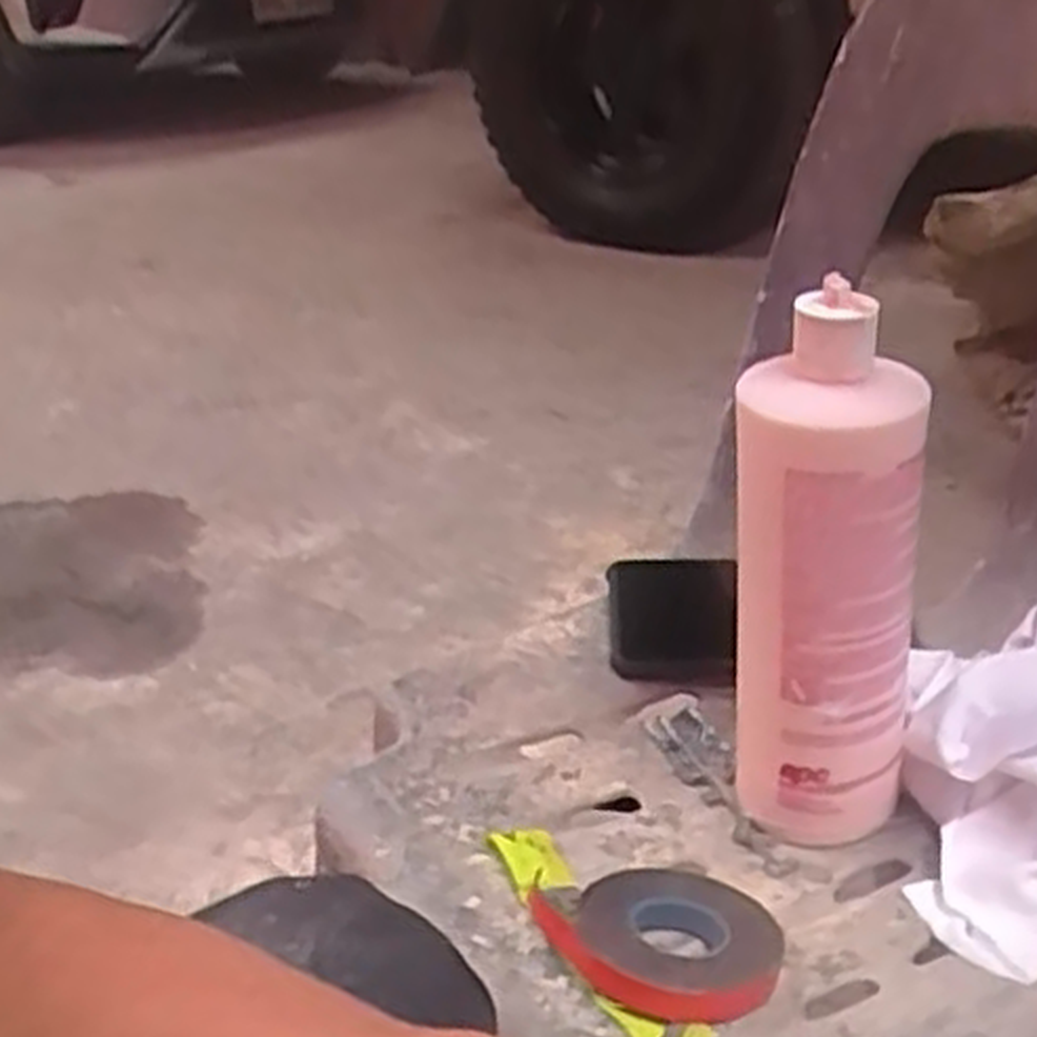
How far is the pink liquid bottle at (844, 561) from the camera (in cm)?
53.4
